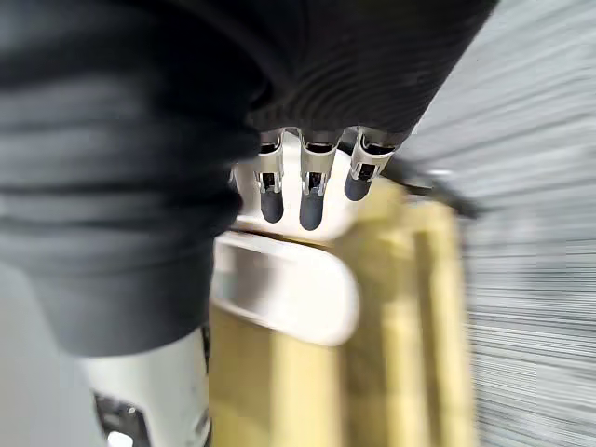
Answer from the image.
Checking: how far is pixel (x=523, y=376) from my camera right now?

50.3cm.

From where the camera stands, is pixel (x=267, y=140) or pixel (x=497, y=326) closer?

Pixel (x=267, y=140).

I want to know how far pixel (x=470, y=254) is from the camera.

59.0cm.

